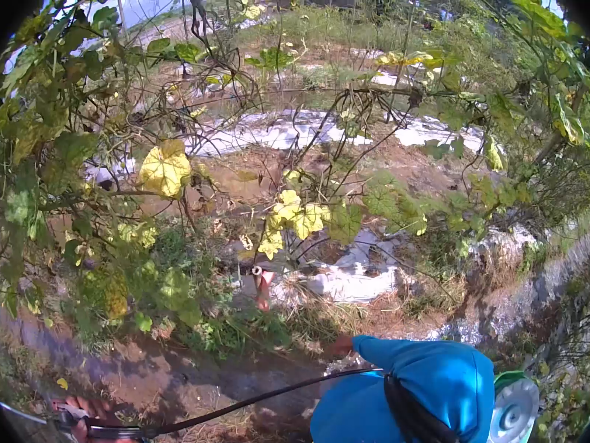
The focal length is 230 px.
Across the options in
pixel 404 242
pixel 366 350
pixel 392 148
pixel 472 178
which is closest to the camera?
pixel 366 350

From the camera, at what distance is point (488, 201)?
0.661 m

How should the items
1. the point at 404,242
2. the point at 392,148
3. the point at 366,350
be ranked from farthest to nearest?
the point at 392,148 > the point at 404,242 > the point at 366,350

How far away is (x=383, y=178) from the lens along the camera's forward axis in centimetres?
60.9

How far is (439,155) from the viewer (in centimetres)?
38.7

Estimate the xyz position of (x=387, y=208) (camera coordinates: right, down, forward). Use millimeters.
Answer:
(239, -35, 551)

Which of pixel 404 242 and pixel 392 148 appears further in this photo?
pixel 392 148

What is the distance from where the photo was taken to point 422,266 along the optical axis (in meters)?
1.275

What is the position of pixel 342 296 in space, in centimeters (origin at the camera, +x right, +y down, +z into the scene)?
(26.5, 42.2, 121.0)

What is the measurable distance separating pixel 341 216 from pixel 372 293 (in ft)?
2.708

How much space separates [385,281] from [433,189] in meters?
1.170

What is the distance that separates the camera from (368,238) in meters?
1.409

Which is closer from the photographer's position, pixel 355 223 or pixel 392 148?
pixel 355 223

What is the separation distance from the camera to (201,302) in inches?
41.92

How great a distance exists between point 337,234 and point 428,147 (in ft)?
1.092

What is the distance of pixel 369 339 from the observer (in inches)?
19.65

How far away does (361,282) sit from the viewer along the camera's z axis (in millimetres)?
1243

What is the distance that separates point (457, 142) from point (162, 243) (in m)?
3.004

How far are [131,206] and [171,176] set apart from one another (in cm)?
45.0

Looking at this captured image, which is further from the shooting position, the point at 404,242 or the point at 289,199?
the point at 404,242

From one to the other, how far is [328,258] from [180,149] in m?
1.128

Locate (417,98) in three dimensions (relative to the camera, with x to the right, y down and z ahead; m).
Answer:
(0.240, -0.247, 0.351)

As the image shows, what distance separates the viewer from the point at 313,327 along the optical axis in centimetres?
112.7
